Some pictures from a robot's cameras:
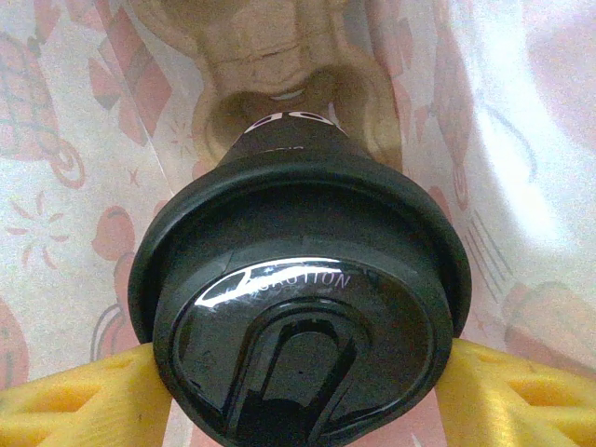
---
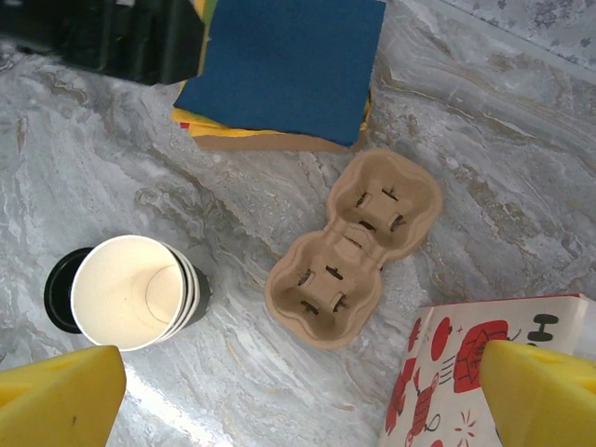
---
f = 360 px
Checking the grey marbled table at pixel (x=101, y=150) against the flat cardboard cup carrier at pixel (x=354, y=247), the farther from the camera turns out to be the grey marbled table.
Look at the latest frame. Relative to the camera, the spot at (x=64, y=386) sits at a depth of 7.2cm.
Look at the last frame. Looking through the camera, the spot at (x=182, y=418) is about 39.0cm away.
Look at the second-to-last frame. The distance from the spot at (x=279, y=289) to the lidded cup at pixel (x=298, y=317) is 0.7cm.
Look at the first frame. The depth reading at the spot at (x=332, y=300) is 7.0cm.
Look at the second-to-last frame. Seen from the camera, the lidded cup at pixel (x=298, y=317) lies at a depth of 7.1cm.
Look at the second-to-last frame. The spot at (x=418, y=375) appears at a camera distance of 8.0cm.
